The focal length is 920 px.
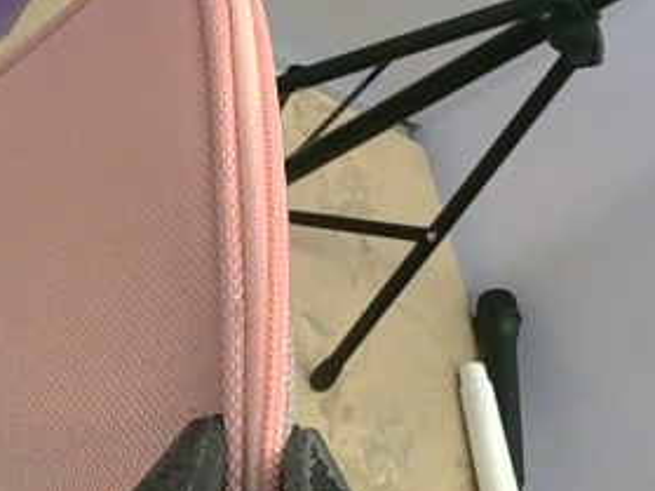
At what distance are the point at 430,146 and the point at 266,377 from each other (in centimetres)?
95.6

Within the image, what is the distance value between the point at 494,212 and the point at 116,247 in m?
0.868

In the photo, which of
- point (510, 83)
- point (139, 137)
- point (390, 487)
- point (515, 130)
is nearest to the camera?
point (139, 137)

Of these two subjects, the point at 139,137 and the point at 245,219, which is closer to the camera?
the point at 245,219

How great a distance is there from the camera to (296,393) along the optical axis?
0.677 metres

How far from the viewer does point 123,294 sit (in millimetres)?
165

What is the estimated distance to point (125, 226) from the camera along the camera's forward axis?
170 mm

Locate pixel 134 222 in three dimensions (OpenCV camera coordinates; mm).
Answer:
(-35, -4, 168)

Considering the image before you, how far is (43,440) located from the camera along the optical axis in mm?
170

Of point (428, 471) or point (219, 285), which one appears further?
point (428, 471)

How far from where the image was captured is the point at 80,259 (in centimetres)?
17.5

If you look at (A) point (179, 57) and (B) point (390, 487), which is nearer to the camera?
(A) point (179, 57)

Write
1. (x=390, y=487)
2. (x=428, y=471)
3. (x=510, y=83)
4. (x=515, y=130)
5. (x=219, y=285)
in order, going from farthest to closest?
(x=510, y=83) > (x=428, y=471) > (x=390, y=487) > (x=515, y=130) > (x=219, y=285)

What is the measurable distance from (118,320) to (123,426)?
19 mm

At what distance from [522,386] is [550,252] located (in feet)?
0.466

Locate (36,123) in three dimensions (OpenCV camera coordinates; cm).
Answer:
(-6.4, -2.7, 20.0)

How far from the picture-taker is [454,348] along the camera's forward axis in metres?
0.913

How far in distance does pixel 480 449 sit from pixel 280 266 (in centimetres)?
72.7

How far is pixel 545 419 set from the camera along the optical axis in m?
0.923

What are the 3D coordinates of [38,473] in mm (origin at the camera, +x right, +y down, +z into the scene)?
(-54, 43, 169)

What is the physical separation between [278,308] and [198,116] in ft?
0.145

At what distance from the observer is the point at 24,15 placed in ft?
1.993

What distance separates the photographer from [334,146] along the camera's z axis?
0.636 m
